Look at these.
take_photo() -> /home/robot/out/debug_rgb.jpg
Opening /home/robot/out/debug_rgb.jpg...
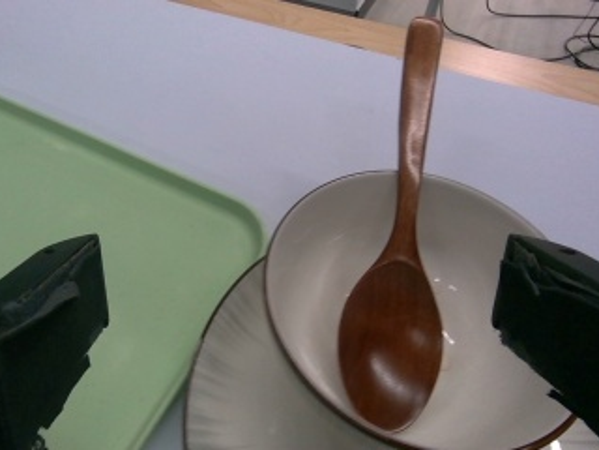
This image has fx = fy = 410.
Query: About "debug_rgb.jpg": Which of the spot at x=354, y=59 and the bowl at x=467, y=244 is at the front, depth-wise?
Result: bowl at x=467, y=244
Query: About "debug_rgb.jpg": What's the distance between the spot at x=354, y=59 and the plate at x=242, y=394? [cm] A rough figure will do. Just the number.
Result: 31
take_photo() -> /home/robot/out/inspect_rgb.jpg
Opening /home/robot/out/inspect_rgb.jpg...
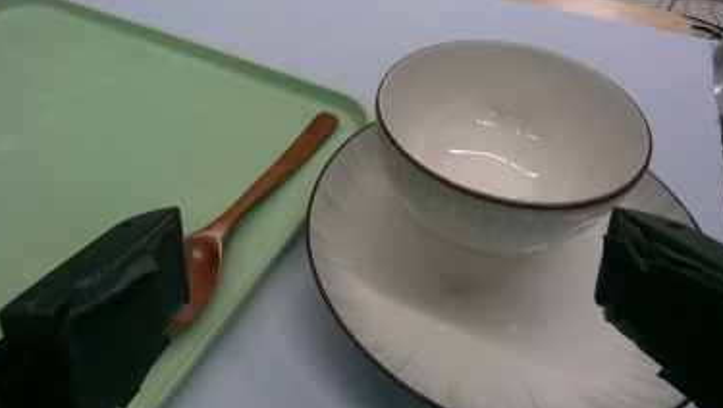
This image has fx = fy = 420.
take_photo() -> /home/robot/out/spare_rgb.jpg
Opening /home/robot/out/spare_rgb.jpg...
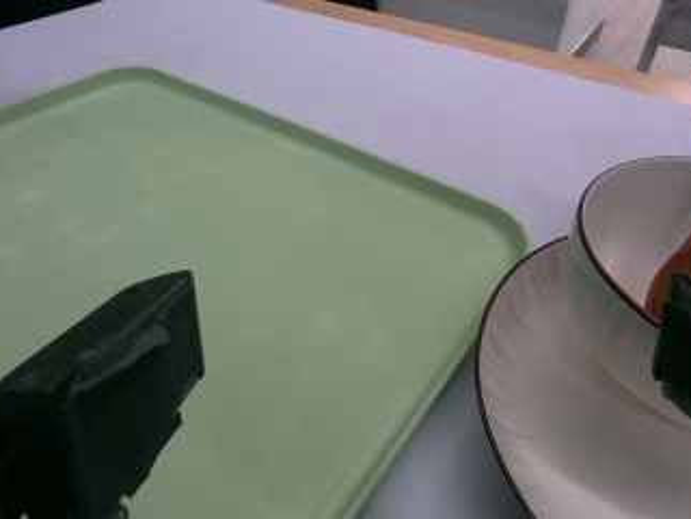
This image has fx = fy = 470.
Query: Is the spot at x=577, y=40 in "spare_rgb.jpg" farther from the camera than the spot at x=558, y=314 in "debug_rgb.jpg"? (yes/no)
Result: yes
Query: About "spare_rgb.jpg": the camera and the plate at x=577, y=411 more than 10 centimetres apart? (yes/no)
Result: yes
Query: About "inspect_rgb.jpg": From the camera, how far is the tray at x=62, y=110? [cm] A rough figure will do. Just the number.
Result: 28
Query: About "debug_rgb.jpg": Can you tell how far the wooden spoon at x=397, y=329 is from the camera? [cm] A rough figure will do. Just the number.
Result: 17
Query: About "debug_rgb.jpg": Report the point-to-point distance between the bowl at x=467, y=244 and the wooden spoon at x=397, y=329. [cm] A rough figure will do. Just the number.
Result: 5
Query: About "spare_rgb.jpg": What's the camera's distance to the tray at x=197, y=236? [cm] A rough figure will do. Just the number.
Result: 27
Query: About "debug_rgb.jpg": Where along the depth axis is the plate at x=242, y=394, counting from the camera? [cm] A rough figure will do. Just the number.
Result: 18
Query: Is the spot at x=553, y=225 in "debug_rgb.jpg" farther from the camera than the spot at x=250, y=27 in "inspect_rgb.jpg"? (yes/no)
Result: no
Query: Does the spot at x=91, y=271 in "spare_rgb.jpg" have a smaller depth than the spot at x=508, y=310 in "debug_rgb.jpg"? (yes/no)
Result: no
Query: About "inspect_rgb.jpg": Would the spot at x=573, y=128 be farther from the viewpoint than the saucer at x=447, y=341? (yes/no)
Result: yes
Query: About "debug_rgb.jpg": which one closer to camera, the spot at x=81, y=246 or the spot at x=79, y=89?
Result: spot at x=81, y=246
